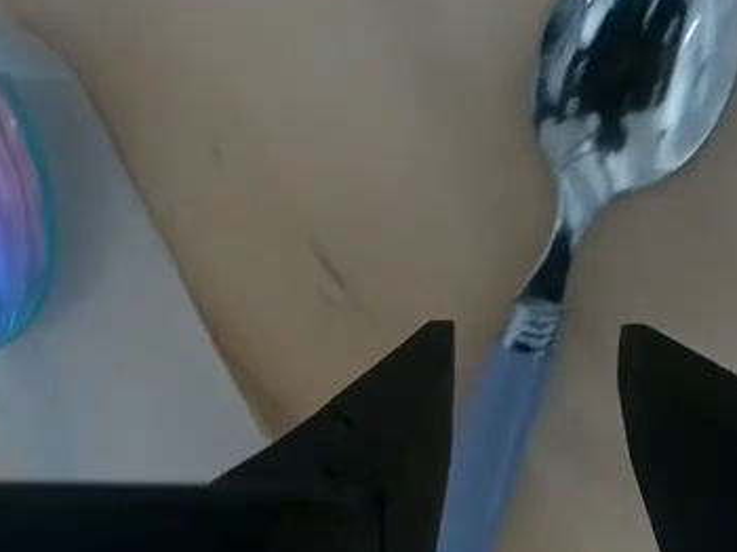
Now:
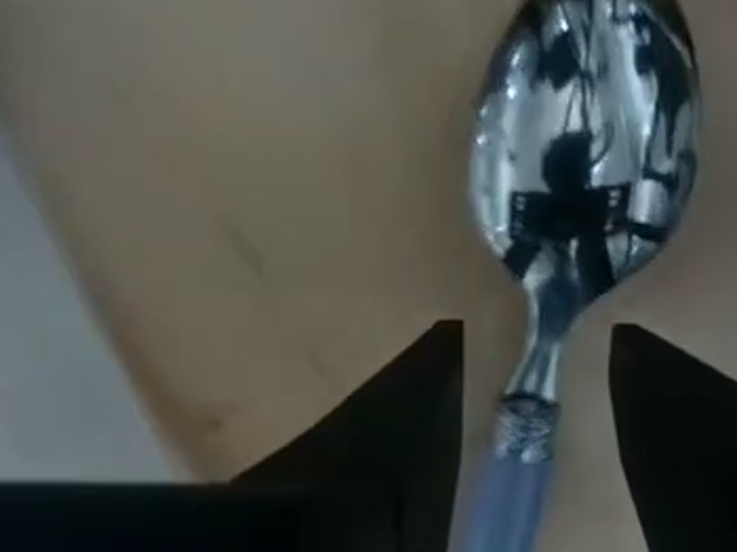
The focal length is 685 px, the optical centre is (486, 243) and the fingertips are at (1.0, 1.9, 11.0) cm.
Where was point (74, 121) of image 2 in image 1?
[195, 177]
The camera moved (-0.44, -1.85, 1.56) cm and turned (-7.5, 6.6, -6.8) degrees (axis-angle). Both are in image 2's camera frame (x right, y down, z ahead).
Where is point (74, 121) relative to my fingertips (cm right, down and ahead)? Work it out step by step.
Match in image 1: (195, 177)
Lens distortion: small
With the camera's turn undone = (195, 177) rotated by (7.5, -6.6, 6.8) degrees = (104, 36)
Parallax in y = 36 - 121 = -85 px
Pixels from centre = 36 - 243 = -207 px
Depth = (focal length * move down - pixels from centre * move ahead) / parallax = (685 * (-1.85) - (-207) * 1.56) / (-85) = (-1267.25 - (-322.92)) / (-85) = -944.33 / (-85) = 11.1 cm
Right of the camera = (x - centre x) * depth / focal length = (74 - 486) * 11.1 / 685 = -6.7 cm
Down from the camera = (y - centre y) * depth / focal length = (121 - 243) * 11.1 / 685 = -2.0 cm
Offset = (right, down, depth) - fingertips = (-6.7, -2.0, 11.1) - (1.0, 1.9, 11.0) = (-7.7, -3.9, 0.1) cm
Between the fingers? no
